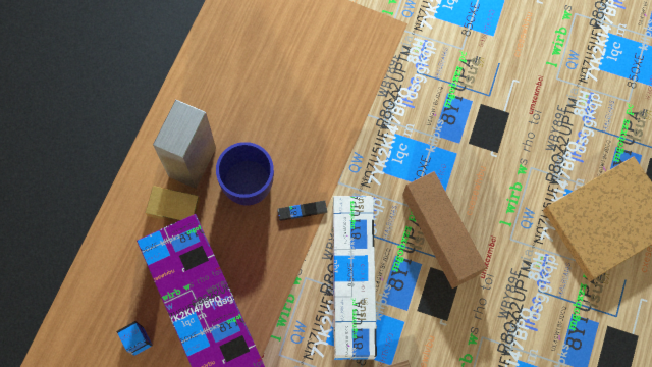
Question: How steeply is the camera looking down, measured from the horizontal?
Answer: 74 deg.

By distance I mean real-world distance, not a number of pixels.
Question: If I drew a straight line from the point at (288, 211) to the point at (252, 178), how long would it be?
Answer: 63 millimetres.

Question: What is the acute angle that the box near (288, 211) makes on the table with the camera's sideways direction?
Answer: 11 deg.

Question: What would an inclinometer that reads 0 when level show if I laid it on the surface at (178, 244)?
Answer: 0 deg.

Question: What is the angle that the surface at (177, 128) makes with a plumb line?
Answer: 90 deg.

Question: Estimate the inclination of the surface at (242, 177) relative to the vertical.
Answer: 90 deg.

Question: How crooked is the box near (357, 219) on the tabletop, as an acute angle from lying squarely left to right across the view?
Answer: 89 deg.

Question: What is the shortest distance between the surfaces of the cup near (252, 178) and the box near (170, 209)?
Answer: 29 millimetres.

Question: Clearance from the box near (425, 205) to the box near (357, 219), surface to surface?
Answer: 43 millimetres.

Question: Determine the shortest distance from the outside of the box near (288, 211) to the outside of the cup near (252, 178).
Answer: 20 millimetres.

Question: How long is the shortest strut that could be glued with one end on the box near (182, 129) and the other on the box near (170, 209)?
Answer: 12 millimetres.

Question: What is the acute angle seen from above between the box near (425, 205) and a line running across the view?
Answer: 63 deg.

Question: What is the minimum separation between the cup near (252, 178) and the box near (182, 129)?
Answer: 20 millimetres.

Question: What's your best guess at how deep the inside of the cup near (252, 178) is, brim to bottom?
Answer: 53 millimetres.

